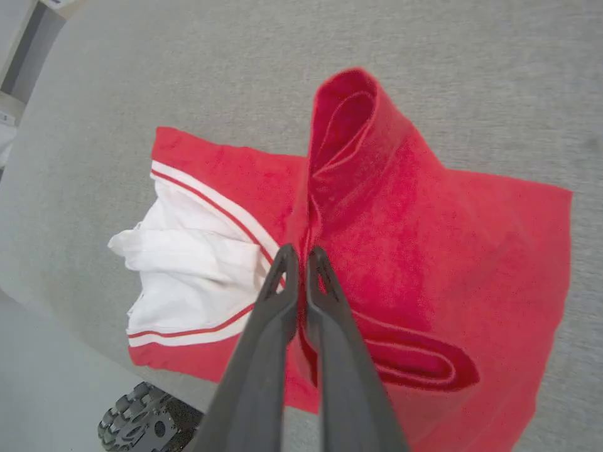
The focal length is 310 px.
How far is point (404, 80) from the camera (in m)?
0.21
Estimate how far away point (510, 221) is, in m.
0.15
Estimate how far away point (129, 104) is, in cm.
34.2
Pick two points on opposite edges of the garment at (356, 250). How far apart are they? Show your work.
Physical span ≈ 27.2 cm
Endpoints: (154, 187), (562, 315)
Span in pixels = √((562 - 154)² + (315 - 187)²) = 428 px
